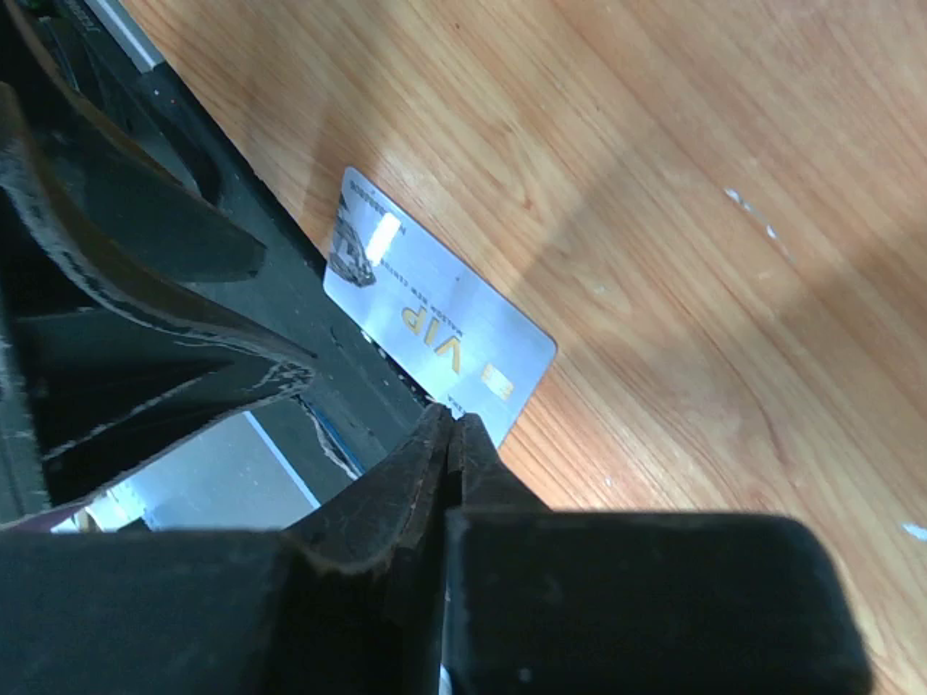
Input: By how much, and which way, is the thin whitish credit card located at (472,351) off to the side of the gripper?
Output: 4 mm right
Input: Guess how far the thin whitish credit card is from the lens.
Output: 186 mm
